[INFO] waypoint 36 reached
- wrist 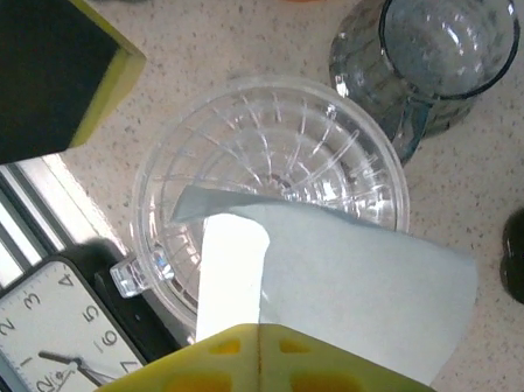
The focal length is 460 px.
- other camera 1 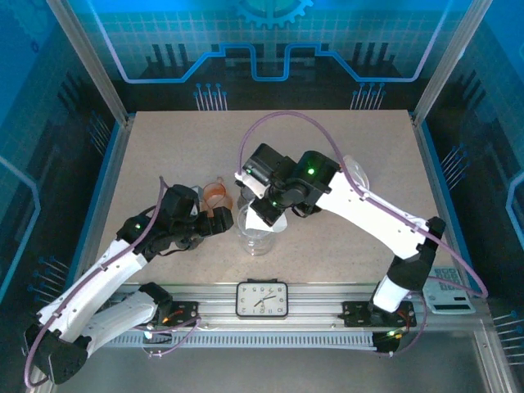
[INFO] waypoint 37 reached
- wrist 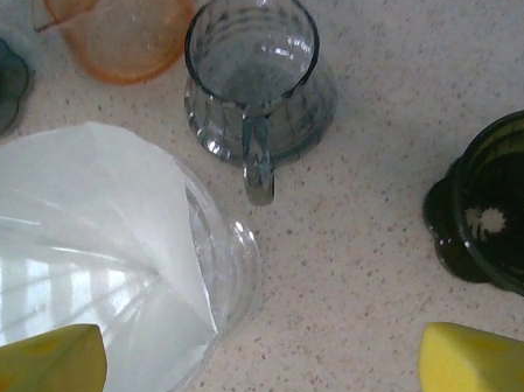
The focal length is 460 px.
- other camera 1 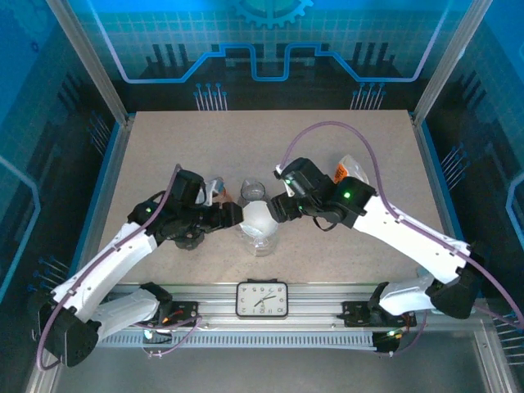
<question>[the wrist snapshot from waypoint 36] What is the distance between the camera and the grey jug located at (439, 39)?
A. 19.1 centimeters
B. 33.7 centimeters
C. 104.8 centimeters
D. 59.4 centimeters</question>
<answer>B.</answer>
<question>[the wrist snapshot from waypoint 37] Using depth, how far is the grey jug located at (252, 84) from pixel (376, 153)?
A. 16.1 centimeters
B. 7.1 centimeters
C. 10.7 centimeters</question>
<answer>C.</answer>
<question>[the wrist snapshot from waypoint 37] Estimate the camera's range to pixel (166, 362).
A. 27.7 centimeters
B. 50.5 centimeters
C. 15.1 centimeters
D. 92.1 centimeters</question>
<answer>C.</answer>
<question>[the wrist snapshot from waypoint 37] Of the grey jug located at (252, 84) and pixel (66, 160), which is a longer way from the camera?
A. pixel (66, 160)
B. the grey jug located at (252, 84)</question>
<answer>B.</answer>
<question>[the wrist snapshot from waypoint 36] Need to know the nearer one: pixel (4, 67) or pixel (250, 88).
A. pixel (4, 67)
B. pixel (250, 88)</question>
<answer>A.</answer>
